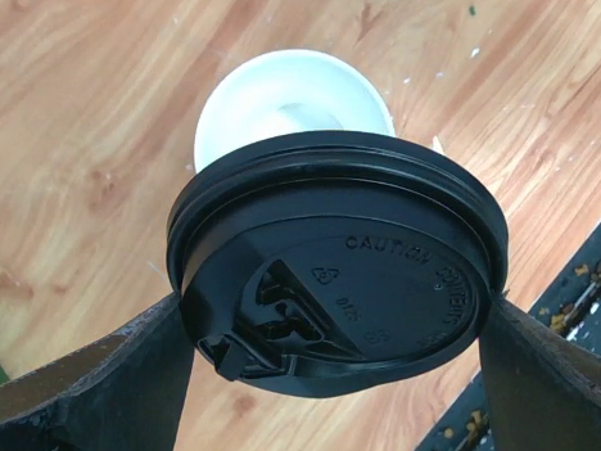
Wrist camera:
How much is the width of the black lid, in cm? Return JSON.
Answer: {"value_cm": 8.1}
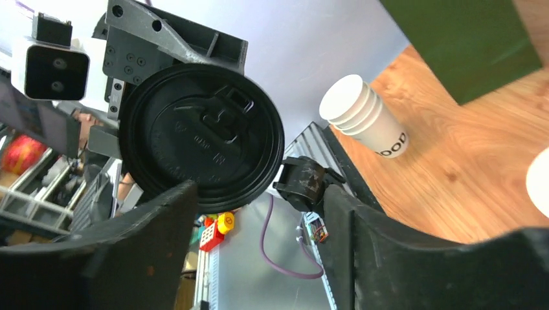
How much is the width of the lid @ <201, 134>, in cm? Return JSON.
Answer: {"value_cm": 9.1}
